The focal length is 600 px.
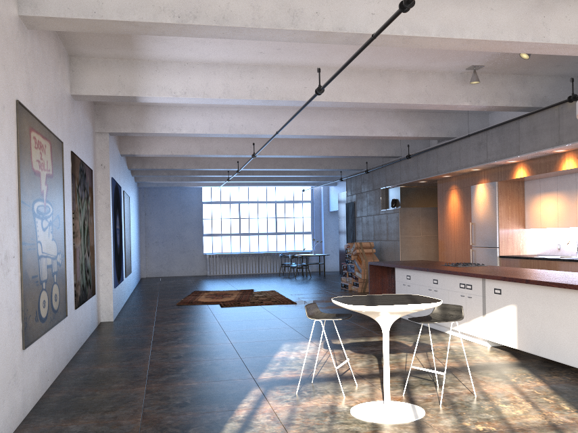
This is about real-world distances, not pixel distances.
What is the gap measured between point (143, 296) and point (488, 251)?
895 cm

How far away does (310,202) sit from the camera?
25.4 meters

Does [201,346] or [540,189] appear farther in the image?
[540,189]

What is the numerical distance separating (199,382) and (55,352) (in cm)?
168

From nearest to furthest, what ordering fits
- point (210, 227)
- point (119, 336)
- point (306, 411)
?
point (306, 411) < point (119, 336) < point (210, 227)

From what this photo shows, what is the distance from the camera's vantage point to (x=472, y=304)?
7958 millimetres

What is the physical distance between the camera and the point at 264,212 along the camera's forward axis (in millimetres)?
24948

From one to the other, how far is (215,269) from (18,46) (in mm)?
19225

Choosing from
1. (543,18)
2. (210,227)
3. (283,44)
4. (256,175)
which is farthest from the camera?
(210,227)

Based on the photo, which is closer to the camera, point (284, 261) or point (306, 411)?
point (306, 411)

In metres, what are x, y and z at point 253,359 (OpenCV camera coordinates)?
(-0.43, 1.75, 7.27)

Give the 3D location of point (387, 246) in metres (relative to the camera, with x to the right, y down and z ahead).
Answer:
(2.56, 0.79, 15.49)

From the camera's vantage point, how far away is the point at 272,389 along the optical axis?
578cm

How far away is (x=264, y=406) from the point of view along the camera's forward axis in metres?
5.21

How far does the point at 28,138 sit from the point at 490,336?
5.77 m

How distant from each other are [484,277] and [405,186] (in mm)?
7704

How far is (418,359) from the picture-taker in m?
6.99

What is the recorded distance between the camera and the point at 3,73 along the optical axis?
4.75 m

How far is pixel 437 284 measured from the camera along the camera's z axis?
8.98m

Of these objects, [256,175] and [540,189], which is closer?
[540,189]

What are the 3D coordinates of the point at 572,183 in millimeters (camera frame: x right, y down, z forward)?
(4735, -552, 9982)

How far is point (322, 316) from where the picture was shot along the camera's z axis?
5.87 metres

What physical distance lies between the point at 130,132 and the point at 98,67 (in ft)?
9.60
